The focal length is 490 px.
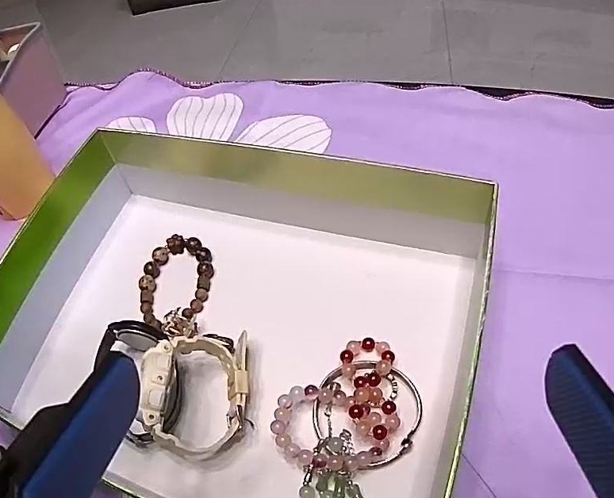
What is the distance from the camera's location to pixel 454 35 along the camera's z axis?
126.8cm

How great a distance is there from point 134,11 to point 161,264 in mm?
1616

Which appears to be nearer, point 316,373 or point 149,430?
point 149,430

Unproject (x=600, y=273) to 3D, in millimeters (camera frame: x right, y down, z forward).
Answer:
(197, 20, 288)

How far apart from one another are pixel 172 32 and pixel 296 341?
4.767 ft

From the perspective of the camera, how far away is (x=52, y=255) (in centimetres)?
30.8

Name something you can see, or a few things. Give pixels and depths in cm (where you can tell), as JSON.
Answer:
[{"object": "white floor", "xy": [352, 22], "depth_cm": 135.1}, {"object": "cream watch", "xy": [193, 396], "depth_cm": 27.7}, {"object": "brown bead bracelet", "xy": [178, 276]}]

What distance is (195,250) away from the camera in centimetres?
33.5

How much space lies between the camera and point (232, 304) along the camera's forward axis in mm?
312

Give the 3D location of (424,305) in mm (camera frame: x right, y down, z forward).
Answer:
(72, 35, 293)

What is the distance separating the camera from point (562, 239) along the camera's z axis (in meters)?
0.309

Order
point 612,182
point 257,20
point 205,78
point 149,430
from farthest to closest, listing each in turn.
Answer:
point 257,20, point 205,78, point 612,182, point 149,430

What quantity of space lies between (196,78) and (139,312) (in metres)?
1.095

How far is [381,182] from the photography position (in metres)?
0.278

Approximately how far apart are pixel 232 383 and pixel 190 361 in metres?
0.041

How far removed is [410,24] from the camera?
4.328ft

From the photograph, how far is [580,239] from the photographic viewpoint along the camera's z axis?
12.06 inches

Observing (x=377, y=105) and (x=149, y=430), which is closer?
(x=149, y=430)
